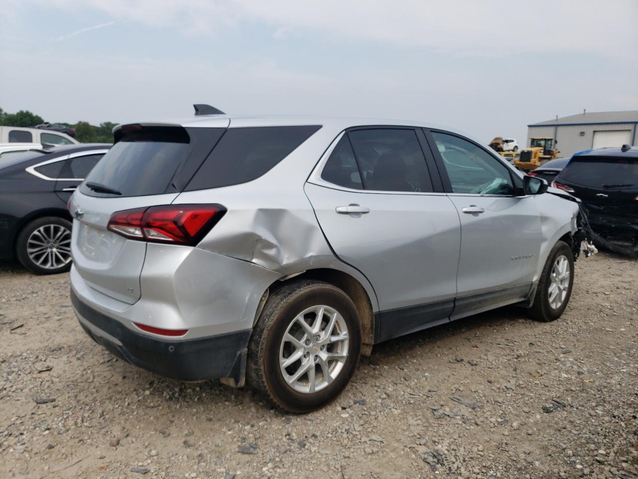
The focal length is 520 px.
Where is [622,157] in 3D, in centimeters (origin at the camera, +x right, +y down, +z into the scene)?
(443, -120, 763)

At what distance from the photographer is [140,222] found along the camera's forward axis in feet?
8.45

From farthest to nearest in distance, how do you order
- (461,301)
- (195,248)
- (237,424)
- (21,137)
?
(21,137) > (461,301) > (237,424) > (195,248)

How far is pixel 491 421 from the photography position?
10.2 feet

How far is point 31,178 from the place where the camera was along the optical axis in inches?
245

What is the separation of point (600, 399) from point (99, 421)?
310 cm

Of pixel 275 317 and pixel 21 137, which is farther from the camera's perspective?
pixel 21 137

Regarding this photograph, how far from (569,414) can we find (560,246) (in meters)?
1.97

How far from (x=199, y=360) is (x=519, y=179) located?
10.1 ft

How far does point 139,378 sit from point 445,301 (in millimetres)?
2179

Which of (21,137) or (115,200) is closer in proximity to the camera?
(115,200)

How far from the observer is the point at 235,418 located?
3.08m

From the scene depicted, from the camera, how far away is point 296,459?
8.92 feet

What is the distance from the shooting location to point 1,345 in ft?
13.5

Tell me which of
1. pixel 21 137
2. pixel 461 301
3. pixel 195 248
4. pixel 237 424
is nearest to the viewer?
pixel 195 248

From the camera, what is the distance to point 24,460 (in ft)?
8.76

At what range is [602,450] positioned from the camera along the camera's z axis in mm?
2799

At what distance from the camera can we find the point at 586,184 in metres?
7.87

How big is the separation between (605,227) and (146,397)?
22.9 feet

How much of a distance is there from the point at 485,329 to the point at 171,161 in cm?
319

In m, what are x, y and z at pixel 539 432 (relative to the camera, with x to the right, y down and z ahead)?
(1.26, 1.10, 2.99)

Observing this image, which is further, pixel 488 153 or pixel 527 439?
pixel 488 153

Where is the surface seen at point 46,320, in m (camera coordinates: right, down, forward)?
(-2.42, 0.72, 4.66)
